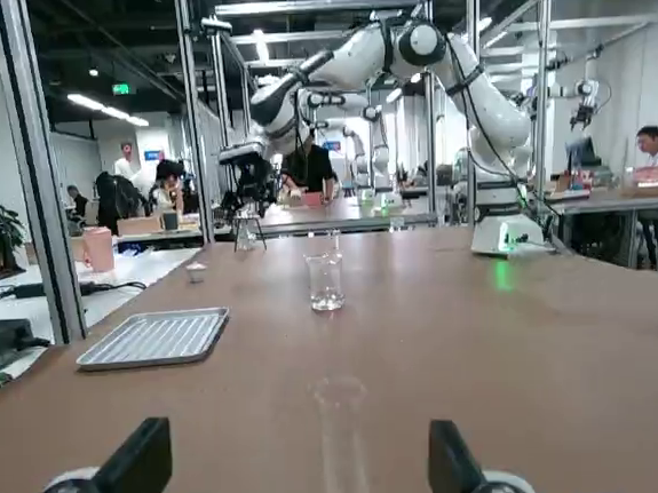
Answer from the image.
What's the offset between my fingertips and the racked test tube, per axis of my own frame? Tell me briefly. That's 0.018m to the right, 0.144m down and 0.236m forward.
